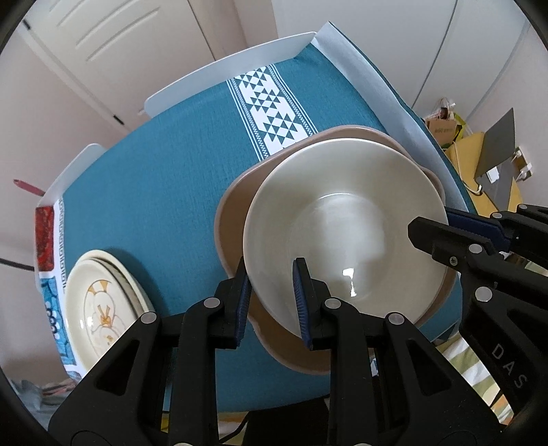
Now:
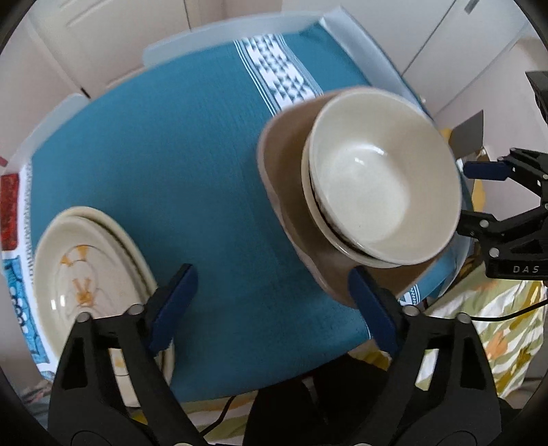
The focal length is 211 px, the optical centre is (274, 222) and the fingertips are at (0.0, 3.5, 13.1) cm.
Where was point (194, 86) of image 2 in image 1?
[190, 135]
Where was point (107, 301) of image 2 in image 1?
[122, 325]
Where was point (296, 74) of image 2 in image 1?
[287, 109]
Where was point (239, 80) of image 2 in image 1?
[230, 124]
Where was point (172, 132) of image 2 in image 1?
[171, 183]
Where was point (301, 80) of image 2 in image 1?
[292, 117]
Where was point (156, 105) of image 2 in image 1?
[158, 155]
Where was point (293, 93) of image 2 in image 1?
[282, 133]
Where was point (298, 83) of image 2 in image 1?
[289, 120]
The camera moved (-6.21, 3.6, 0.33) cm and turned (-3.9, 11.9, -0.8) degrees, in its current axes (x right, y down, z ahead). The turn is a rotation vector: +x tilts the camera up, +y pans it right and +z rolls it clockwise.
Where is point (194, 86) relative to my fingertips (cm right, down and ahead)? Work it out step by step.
Same point in image 1: (190, 135)
Lens distortion: too large to triangulate
Depth ≈ 21.8 cm
Right of the camera ≈ -10.5 cm
Down from the camera ≈ -17.6 cm
Offset = (right, down, depth) − fingertips = (-10.5, -17.6, 21.8) − (0.0, 3.5, 13.1) = (-10.5, -21.1, 8.7) cm
Between the fingers? no
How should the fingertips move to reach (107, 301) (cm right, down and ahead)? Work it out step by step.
Same point in image 1: (122, 325)
Lens distortion: too large to triangulate
Depth ≈ 15.2 cm
Right of the camera ≈ -17.0 cm
Down from the camera ≈ 8.0 cm
Offset = (right, down, depth) − fingertips = (-17.0, 8.0, 15.2) − (0.0, 3.5, 13.1) = (-17.0, 4.5, 2.1) cm
Between the fingers? no
